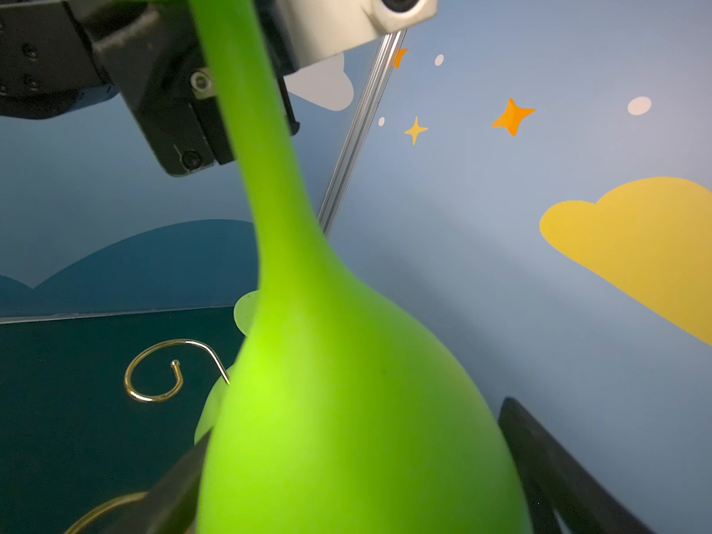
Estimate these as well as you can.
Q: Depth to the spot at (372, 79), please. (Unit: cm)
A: 68.7
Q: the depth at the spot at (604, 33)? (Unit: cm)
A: 36.2
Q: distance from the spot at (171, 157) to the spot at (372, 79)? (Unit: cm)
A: 68.9
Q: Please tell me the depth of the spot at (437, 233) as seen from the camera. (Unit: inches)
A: 22.2
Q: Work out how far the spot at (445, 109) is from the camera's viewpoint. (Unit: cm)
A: 55.3
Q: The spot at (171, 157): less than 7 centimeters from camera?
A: no
